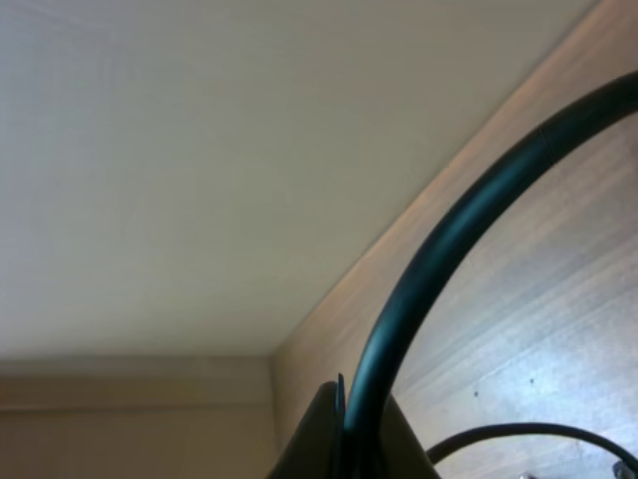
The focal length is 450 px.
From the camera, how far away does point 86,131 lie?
497 millimetres

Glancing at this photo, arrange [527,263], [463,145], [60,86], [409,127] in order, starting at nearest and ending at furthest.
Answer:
[60,86]
[527,263]
[409,127]
[463,145]

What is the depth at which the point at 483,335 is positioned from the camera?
523mm

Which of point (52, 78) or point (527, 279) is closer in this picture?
point (52, 78)

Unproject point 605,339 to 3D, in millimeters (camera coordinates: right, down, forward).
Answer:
(265, 93, 393)

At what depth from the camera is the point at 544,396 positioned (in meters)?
0.441

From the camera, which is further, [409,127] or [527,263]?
[409,127]

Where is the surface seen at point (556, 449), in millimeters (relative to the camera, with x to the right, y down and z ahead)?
(234, 207, 422)

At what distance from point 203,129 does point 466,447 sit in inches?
19.07

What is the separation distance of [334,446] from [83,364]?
1024 millimetres

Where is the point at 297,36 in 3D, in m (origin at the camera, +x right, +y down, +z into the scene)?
(-0.020, -0.197, 0.439)

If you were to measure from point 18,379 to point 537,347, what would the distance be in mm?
925

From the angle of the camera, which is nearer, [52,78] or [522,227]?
[52,78]

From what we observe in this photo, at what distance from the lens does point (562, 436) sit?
418mm

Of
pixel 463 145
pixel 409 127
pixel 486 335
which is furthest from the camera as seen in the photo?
pixel 463 145

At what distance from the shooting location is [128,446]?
3.003 feet

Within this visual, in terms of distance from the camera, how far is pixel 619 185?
1.305 feet

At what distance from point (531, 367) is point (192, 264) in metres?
0.521

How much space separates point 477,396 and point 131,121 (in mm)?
499

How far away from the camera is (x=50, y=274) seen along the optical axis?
0.705 meters

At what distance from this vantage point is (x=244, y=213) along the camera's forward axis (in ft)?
2.140

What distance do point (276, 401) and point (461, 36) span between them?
87.7cm

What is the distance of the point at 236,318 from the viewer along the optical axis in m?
0.932
